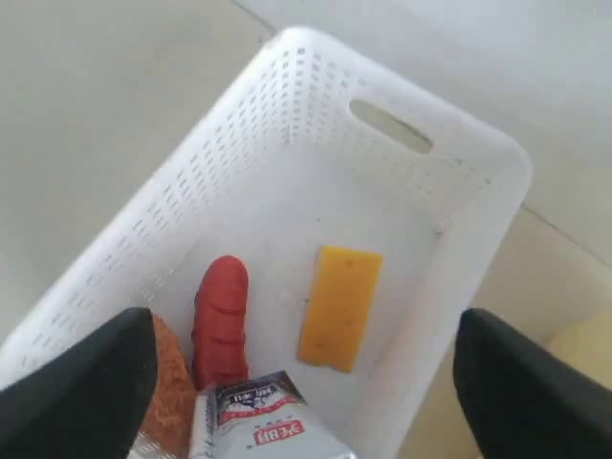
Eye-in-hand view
- After turning this image a quarter turn counterclockwise, is the yellow cheese slice at pixel <339, 306> below or above the red sausage at pixel <221, 320>?
- Above.
- Which of the red sausage at pixel <221, 320> or the yellow cheese slice at pixel <339, 306> would a right-to-left scan of the image pass over first?
- The yellow cheese slice.
